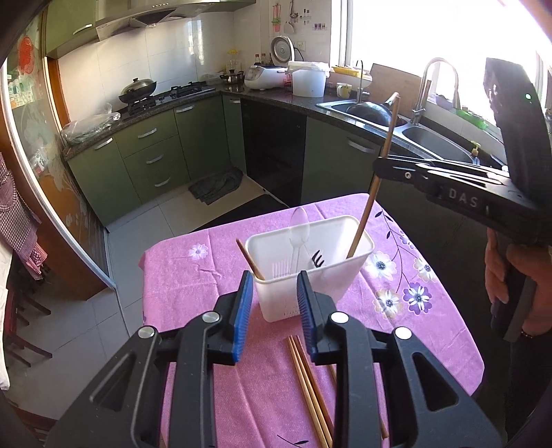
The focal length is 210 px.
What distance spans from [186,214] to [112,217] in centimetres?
67.4

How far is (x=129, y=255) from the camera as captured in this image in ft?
4.156

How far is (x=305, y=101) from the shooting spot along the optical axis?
0.972m

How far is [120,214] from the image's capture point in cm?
141.3

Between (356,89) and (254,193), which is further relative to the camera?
(254,193)

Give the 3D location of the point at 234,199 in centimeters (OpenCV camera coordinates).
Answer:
(-31.6, -21.2, 165.9)

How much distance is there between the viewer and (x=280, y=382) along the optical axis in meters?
0.251

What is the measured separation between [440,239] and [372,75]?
3.361 feet

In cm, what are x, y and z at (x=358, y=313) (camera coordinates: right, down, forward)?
(14.6, 15.2, 32.4)

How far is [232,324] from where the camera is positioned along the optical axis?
0.253 feet

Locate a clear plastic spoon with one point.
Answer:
(297, 227)

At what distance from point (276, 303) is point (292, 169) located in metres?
1.065

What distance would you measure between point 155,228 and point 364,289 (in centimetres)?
153.3

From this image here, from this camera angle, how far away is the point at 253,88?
1204 mm

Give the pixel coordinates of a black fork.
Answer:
(317, 258)

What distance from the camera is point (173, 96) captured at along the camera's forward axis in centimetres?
130.2

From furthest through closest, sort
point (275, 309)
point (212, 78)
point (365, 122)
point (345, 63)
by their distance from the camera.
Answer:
point (212, 78), point (345, 63), point (365, 122), point (275, 309)

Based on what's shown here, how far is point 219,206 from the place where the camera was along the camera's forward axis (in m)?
1.608

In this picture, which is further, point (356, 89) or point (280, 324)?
point (356, 89)
